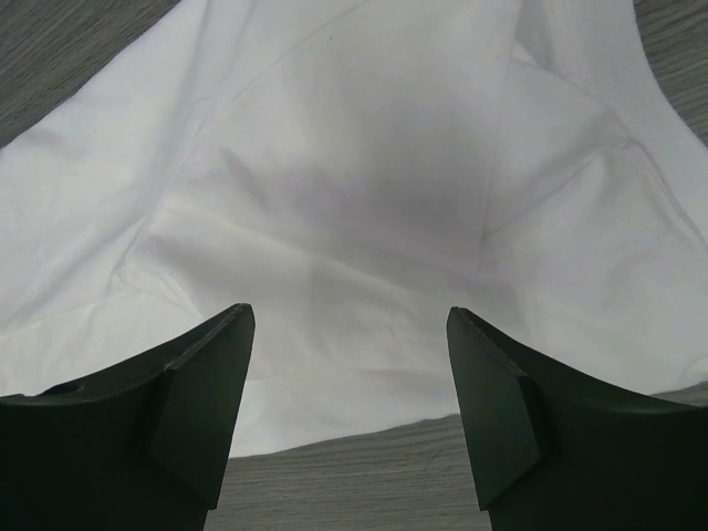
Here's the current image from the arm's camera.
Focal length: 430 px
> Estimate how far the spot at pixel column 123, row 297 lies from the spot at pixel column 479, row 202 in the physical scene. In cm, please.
21.4
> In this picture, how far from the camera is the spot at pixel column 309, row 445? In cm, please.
24.2
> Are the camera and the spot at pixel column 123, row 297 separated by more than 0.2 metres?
yes
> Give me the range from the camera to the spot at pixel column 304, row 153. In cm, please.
20.5
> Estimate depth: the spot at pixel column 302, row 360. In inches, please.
9.1
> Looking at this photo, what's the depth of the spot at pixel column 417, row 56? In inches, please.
7.0
